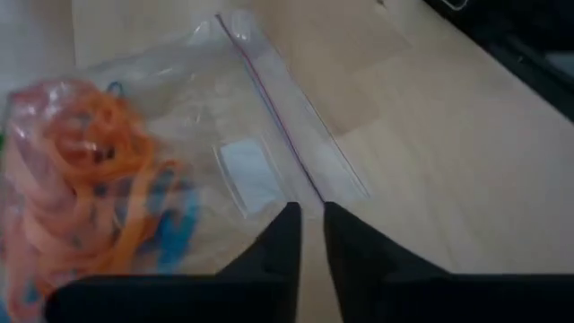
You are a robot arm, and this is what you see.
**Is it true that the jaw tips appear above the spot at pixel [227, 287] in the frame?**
Yes.

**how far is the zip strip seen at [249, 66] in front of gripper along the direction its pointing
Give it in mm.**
Roughly 109 mm.

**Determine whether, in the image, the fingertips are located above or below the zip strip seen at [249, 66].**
In the image, the fingertips are below the zip strip seen at [249, 66].

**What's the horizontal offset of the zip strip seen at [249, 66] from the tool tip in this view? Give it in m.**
Estimate: 0.04 m to the left.

